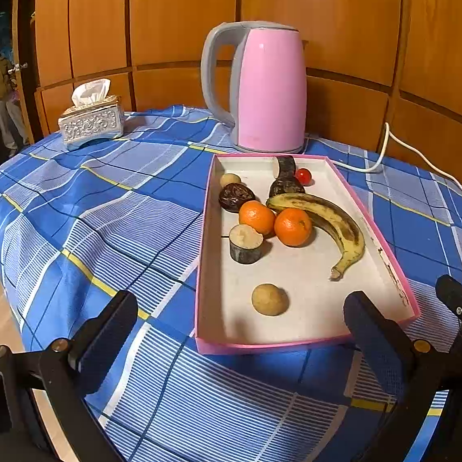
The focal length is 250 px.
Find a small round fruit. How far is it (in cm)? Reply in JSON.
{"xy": [270, 299], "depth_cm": 18.5}
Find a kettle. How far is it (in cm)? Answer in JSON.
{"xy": [266, 90], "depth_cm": 36.1}
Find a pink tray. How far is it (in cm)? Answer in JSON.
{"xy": [203, 260], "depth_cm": 22.1}
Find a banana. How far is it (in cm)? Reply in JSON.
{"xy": [330, 220], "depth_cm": 25.9}
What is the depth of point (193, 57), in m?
0.562
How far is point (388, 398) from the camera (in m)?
0.131
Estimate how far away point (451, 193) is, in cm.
38.7
